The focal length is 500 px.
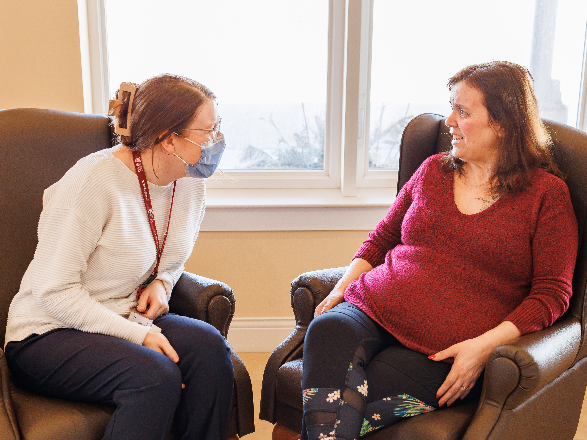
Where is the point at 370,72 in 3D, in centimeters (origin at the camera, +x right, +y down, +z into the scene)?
(35, -67, 227)

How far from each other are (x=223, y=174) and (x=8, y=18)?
1040 millimetres

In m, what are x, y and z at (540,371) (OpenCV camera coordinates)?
(0.53, 0.32, 1.05)

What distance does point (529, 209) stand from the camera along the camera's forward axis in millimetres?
1295

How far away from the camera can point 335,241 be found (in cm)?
227

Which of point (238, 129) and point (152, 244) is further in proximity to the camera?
point (238, 129)

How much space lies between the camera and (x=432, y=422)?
1.13 metres

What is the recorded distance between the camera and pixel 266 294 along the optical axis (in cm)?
233

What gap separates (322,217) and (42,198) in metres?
1.15

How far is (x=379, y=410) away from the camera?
118cm

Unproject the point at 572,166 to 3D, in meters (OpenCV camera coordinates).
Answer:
(0.79, -0.15, 1.39)

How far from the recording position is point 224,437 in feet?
4.29

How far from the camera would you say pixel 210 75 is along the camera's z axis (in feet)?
7.51

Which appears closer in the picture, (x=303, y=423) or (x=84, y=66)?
(x=303, y=423)

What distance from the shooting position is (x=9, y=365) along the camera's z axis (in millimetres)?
1296

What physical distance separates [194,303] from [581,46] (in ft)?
6.81

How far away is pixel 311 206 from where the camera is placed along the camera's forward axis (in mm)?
2186

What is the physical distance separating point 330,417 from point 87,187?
82 cm

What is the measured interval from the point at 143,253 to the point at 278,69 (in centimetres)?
126

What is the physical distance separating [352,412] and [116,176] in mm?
841

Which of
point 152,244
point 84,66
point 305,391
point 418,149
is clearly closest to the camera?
point 305,391

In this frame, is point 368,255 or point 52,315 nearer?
point 52,315

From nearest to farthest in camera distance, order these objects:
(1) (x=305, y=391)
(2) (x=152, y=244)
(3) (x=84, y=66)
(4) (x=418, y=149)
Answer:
(1) (x=305, y=391) < (2) (x=152, y=244) < (4) (x=418, y=149) < (3) (x=84, y=66)
